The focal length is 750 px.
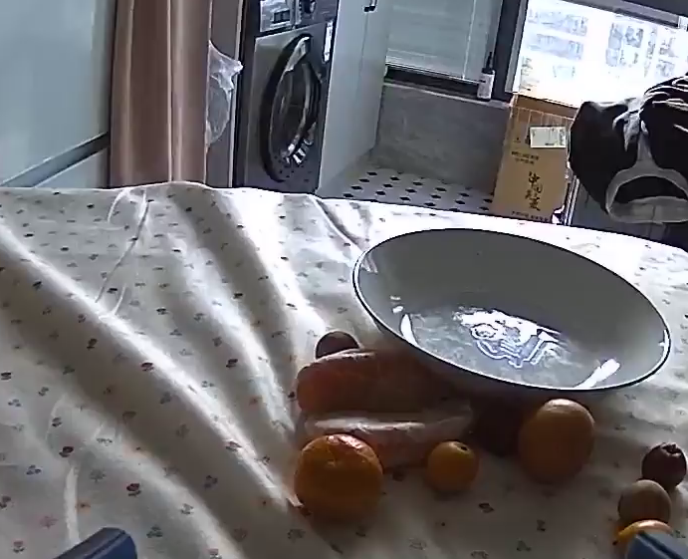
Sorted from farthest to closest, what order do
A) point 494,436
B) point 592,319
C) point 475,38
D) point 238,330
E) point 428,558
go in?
point 475,38
point 592,319
point 238,330
point 494,436
point 428,558

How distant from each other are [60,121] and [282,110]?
904 millimetres

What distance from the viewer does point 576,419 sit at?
1.168ft

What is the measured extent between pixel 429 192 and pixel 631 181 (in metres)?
1.569

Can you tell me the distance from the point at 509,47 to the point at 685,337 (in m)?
2.545

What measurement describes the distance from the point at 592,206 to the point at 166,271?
1094mm

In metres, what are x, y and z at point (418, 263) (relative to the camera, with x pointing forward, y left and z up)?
(0.518, -0.052, 0.011)

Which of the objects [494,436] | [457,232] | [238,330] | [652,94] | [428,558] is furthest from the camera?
[652,94]

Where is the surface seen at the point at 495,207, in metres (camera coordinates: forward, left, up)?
(2.685, -0.553, 0.269)

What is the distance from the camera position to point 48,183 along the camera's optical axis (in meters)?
1.181

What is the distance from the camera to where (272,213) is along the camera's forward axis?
643mm

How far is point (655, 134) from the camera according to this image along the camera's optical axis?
1.295 meters

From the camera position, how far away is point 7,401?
373mm

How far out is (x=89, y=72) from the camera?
1.216 meters

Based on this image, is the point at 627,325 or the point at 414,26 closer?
the point at 627,325

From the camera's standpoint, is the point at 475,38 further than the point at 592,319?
Yes

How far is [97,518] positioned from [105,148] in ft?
3.696

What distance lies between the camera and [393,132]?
9.981 ft

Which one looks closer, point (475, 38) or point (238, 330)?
point (238, 330)

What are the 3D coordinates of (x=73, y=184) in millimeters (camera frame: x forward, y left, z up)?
(1253, 481, 175)

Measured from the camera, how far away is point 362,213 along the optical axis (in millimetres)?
660

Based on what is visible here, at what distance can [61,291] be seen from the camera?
457mm

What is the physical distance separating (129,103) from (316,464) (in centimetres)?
114.8
